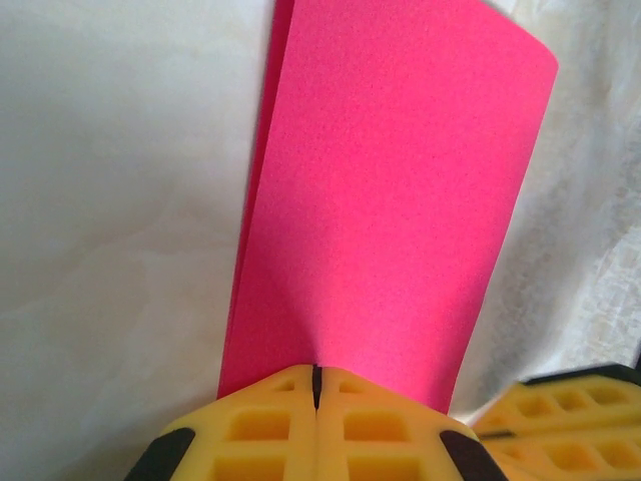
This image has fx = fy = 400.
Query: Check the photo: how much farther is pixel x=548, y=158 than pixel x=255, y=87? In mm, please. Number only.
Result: 78
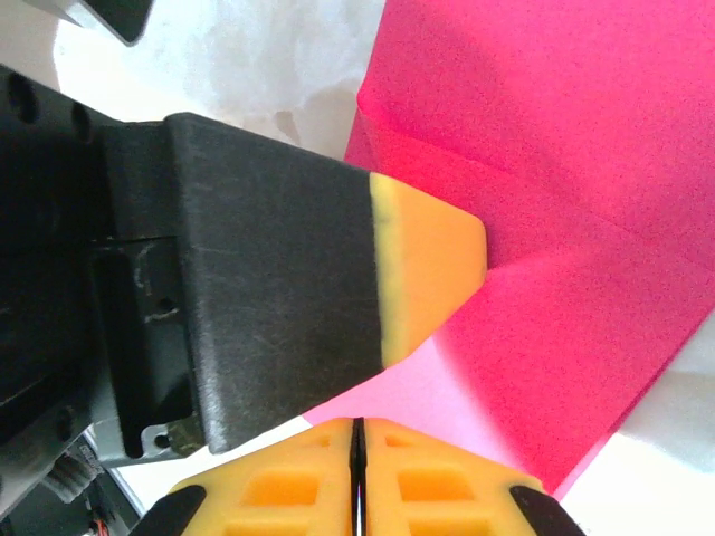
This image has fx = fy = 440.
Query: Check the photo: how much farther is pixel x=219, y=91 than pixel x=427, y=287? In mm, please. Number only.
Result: 83
